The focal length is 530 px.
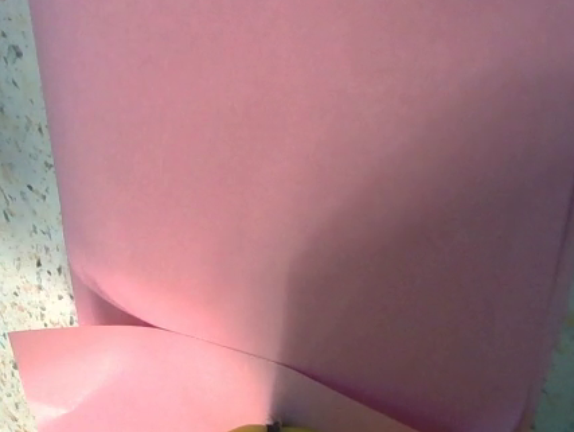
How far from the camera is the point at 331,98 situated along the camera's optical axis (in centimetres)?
6.7

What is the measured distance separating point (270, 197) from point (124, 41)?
0.036 meters

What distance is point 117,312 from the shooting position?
0.108 meters

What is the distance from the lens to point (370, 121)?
0.065m

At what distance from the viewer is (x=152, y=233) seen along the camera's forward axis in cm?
9.3

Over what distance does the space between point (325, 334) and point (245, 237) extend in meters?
0.019

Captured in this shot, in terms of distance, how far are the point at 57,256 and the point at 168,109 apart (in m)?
0.056

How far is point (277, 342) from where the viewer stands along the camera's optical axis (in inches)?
3.28

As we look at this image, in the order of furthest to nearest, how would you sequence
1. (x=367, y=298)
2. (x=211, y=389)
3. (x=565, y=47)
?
(x=211, y=389) → (x=367, y=298) → (x=565, y=47)

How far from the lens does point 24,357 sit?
130 millimetres

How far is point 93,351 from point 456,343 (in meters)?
0.081

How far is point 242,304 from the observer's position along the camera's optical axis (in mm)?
86

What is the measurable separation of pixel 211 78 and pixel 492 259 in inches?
1.79

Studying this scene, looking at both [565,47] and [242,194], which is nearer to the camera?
[565,47]

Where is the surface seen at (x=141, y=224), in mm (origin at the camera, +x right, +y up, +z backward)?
(-26, -2, -94)

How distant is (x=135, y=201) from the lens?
94mm

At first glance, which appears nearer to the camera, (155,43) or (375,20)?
(375,20)

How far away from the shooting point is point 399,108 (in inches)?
2.46

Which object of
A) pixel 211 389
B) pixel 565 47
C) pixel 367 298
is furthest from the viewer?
pixel 211 389

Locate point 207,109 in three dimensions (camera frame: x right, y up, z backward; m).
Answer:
(-0.012, 0.016, -0.079)

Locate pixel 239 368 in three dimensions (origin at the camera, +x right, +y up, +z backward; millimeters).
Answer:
(-8, -27, -90)

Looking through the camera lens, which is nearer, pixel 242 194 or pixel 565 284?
pixel 565 284

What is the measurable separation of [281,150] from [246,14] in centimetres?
1.8
